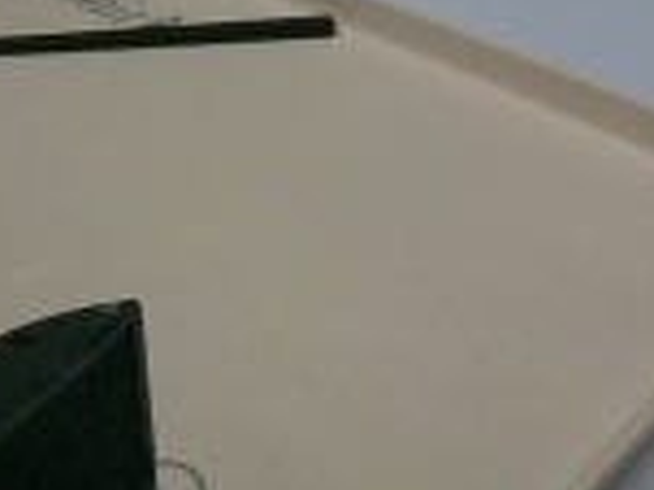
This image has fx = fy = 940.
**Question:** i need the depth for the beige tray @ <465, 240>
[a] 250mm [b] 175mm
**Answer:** [a] 250mm

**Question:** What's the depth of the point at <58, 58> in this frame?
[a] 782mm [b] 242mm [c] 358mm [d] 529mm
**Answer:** [c] 358mm

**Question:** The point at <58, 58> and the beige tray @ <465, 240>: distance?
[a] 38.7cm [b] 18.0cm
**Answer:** [b] 18.0cm

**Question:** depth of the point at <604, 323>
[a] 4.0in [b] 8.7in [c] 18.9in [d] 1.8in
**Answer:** [b] 8.7in

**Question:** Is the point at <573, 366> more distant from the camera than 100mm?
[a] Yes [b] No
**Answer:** [a] Yes

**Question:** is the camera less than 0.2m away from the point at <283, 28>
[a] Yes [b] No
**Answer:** [b] No

